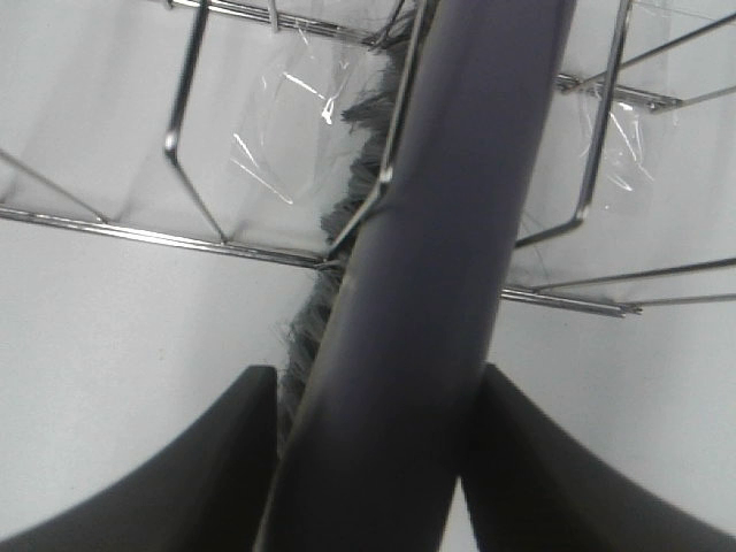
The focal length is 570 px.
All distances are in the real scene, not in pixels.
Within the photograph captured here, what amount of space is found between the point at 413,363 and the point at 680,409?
164mm

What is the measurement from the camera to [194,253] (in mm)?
194

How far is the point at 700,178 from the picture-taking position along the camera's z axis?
22.1cm

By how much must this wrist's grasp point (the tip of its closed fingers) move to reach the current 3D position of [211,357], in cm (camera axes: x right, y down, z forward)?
(-5.3, 0.3, 7.3)

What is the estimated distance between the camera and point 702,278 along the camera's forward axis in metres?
0.22

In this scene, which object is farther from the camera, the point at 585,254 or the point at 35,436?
the point at 585,254

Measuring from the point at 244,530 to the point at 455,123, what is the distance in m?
0.08

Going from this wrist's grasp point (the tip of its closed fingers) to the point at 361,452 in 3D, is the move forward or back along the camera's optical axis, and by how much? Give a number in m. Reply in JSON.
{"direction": "back", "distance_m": 0.022}

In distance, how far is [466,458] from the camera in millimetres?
109

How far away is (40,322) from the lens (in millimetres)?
186

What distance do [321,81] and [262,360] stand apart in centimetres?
9.9

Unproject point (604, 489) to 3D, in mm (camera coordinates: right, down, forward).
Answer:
(30, 30, 75)

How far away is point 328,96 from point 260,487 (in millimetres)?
140

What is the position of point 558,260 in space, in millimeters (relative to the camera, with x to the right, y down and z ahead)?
(70, 2, 212)

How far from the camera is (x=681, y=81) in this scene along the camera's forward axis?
221 mm

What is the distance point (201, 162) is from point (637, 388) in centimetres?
17.7

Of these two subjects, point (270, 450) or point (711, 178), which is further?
point (711, 178)

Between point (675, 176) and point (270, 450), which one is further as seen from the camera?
point (675, 176)

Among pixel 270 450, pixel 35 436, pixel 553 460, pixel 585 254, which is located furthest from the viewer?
pixel 585 254

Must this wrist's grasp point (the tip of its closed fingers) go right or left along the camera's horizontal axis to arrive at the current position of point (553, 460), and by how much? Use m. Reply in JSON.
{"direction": "right", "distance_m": 0.026}

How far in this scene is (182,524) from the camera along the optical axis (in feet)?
0.21

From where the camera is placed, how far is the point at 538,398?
209 millimetres

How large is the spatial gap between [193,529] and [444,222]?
0.212ft

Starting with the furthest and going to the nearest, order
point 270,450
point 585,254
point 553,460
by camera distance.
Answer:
point 585,254, point 270,450, point 553,460

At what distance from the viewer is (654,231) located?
0.22 metres

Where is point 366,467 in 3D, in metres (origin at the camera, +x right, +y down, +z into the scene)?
(0.000, 0.036, 0.097)

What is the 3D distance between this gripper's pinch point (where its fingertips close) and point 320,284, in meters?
0.08
